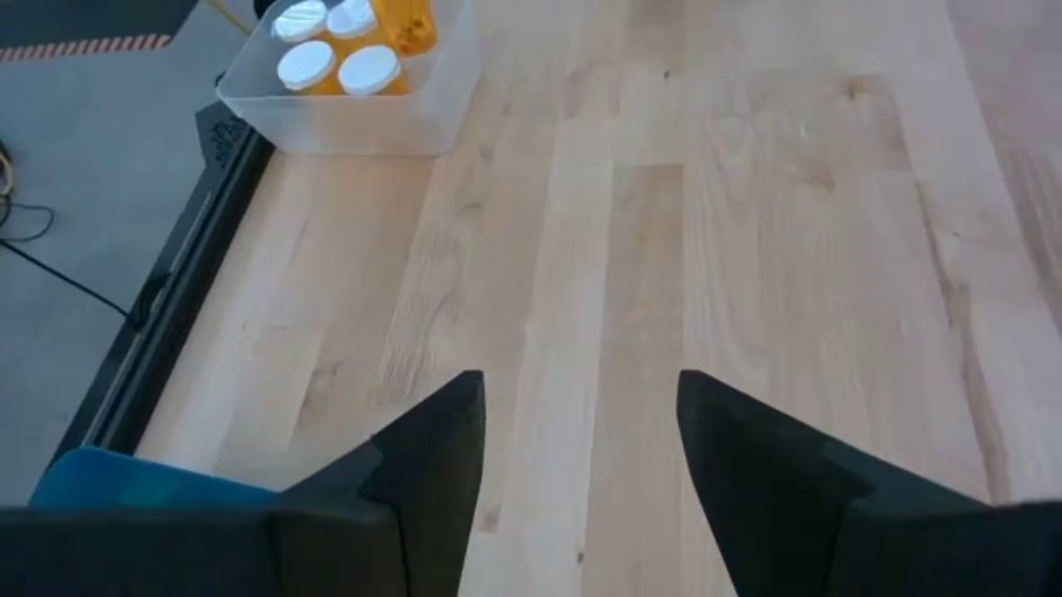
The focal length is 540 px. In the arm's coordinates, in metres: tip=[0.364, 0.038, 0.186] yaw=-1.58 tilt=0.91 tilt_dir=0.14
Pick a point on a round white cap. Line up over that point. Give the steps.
Round white cap: at (370, 68)
Going straight down, the gripper lands at: (627, 536)
Gap right in the image ~ -0.151 m
Gap up in the image ~ 0.302 m
Image right, in the arm's axes = (cos(yaw), sin(yaw)) = (cos(-1.58), sin(-1.58)) = (-0.009, -1.000)
Image up, in the arm's axes = (-sin(yaw), cos(yaw)) = (1.000, -0.009)
Move = gap right * image right + gap up * image up = -0.151 * (-0.009, -1.000) + 0.302 * (1.000, -0.009) = (0.303, 0.148) m
New position = tip + move = (0.364, 0.038) + (0.303, 0.148) = (0.667, 0.186) m
Distance to move = sqrt(0.303**2 + 0.148**2) = 0.337 m
Lined up already (within 0.02 m)? 0.337 >= 0.02, so no
